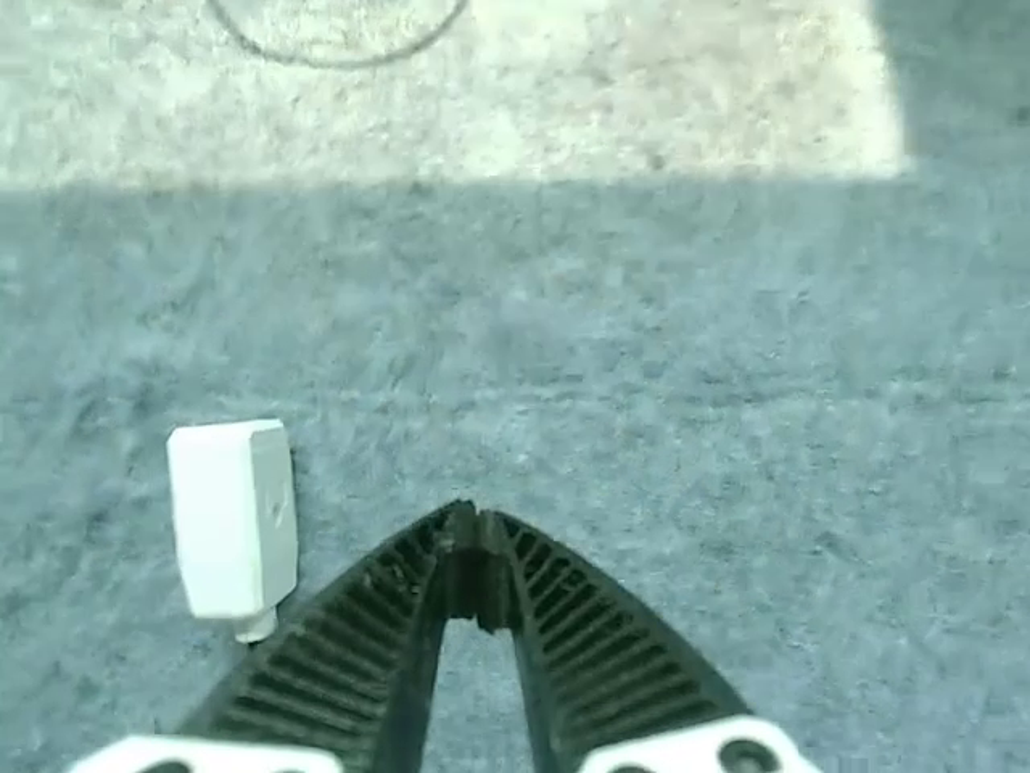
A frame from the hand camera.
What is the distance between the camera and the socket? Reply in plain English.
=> The depth is 17.9 centimeters.
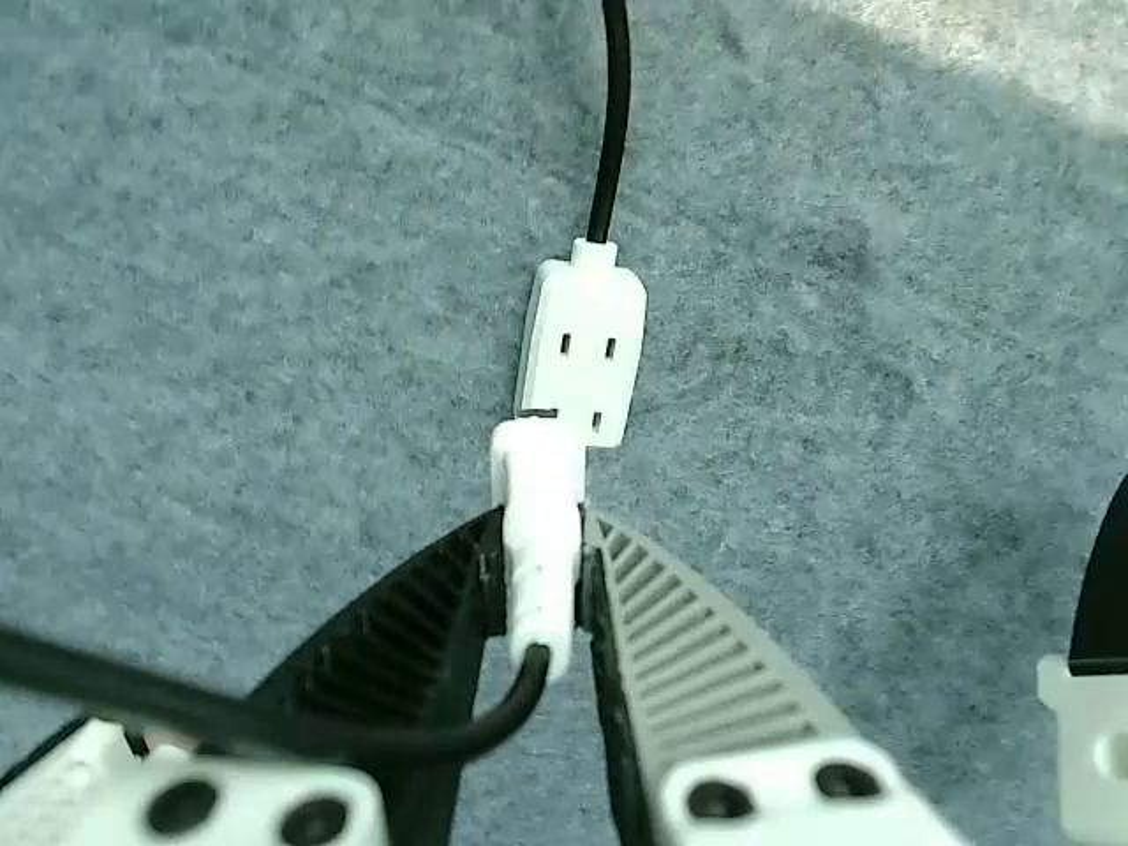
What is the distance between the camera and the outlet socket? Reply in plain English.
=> The depth is 20.7 centimeters.
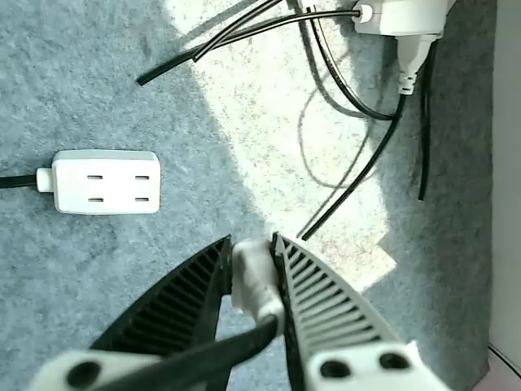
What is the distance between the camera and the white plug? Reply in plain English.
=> The depth is 11.5 centimeters.
